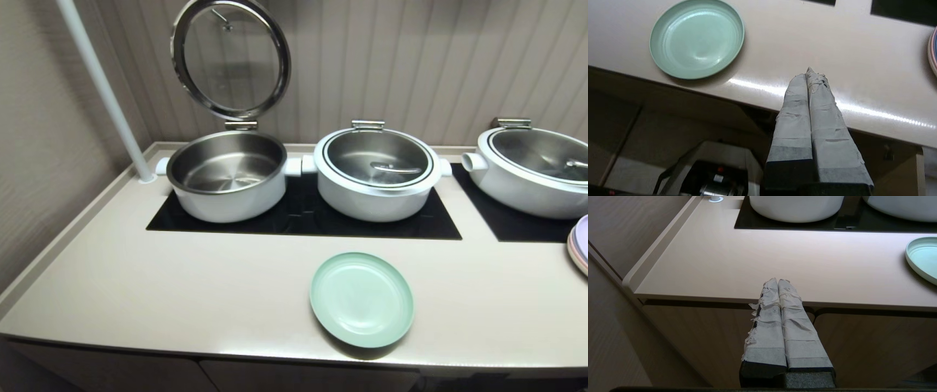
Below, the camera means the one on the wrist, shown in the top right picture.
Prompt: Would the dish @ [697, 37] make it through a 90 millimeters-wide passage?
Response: No

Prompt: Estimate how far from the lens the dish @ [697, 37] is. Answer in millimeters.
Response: ~438 millimeters

